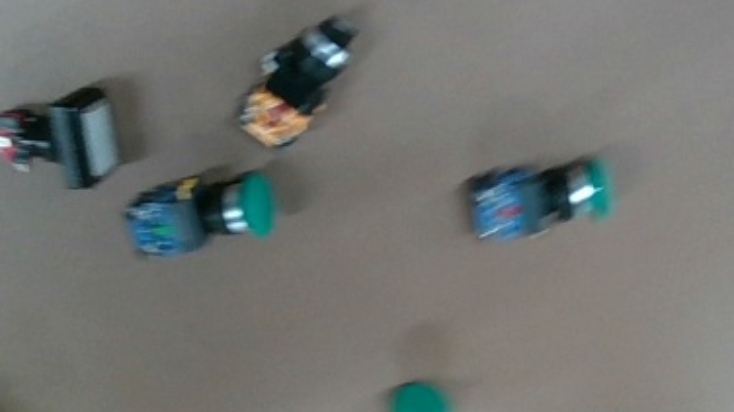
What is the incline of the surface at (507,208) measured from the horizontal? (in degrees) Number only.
9
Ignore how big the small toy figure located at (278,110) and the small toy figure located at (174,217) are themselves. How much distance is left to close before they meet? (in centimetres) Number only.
2.2
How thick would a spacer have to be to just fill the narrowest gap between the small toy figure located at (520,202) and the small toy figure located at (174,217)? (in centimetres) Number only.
11.3
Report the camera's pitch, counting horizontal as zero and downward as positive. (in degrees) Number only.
64
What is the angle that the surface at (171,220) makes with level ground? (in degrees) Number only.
8
